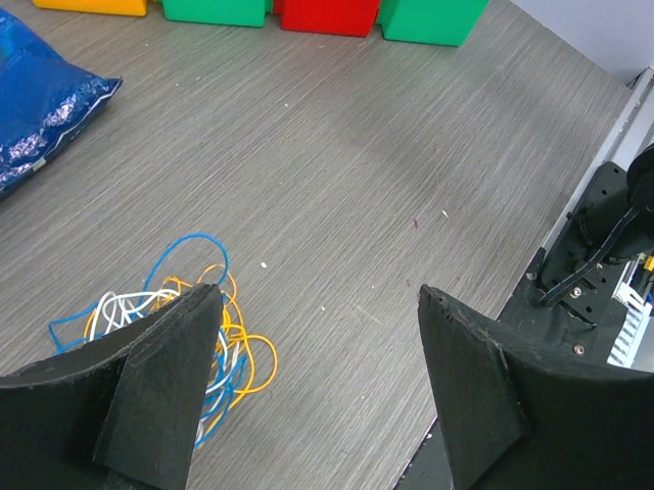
What depth would a depth sensor at the camera report for the spot at column 324, row 234 (cm)? No need to be exact. Don't use digits.
=> Thirty-six centimetres
Which has the larger depth value, the spot at column 33, row 413 or the spot at column 372, row 161?
=> The spot at column 372, row 161
How far does the camera sit from the spot at column 458, row 111 (cm)? No need to be exact. Don't use digits.
=> Forty-five centimetres
Give me the range from the camera to the spot at column 44, row 77. Measure in cm. No need to be exact. Don't use digits.
=> Thirty-three centimetres
Tell me the distance between the spot at column 44, row 77 and the spot at column 372, row 161. Measure in cm. No need to be exact. Don't use digits.
=> Twenty-nine centimetres
Is the spot at column 314, row 69 more distant from the camera than 30 centimetres? Reply YES or NO.
=> YES
Estimate how far from the lens the spot at column 365, row 148 is. Measure in cm. No need to be exact. Don't use digits.
=> Forty-one centimetres
What is the true 3D distance from the spot at column 33, row 413 to the spot at column 365, row 148 (cm)? No need to be exact. Don't use digits.
=> Thirty-eight centimetres
